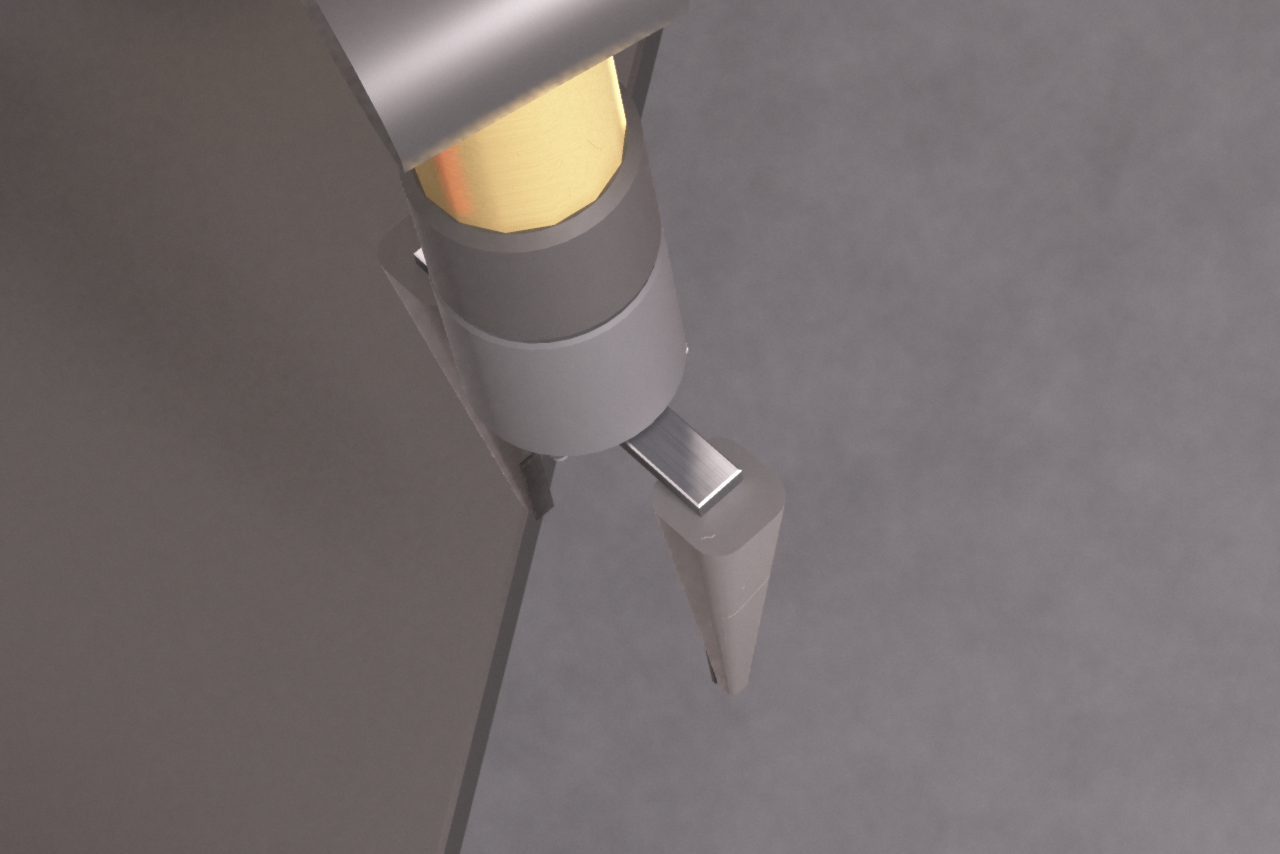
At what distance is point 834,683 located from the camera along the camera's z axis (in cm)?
182.8

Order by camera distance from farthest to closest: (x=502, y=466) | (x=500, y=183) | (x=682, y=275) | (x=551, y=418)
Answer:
(x=682, y=275)
(x=502, y=466)
(x=551, y=418)
(x=500, y=183)

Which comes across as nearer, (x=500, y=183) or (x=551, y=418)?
(x=500, y=183)

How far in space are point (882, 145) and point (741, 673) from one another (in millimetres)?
915

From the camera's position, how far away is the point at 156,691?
1.19m

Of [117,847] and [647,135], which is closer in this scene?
[117,847]

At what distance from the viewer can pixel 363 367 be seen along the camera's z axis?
1221 millimetres

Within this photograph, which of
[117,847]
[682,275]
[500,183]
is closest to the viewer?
[500,183]

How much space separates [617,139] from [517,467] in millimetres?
217

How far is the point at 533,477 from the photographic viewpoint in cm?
105.7

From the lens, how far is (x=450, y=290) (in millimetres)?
881

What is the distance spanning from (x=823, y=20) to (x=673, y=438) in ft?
3.37

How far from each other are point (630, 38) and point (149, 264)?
0.47 meters

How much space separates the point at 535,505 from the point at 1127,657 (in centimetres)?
79.9

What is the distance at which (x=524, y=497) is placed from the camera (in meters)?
1.07

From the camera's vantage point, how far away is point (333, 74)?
4.112ft

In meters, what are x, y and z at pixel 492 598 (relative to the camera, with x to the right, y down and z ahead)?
(-0.047, 0.055, 1.192)

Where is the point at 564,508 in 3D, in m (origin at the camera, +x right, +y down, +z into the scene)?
(-0.038, 0.041, 1.869)

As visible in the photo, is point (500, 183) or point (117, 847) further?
point (117, 847)

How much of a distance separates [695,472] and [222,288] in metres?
0.35

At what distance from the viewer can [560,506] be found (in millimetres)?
1869

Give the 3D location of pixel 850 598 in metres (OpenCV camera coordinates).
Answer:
(0.104, 0.084, 1.840)

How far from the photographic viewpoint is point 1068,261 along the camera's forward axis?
188.2cm
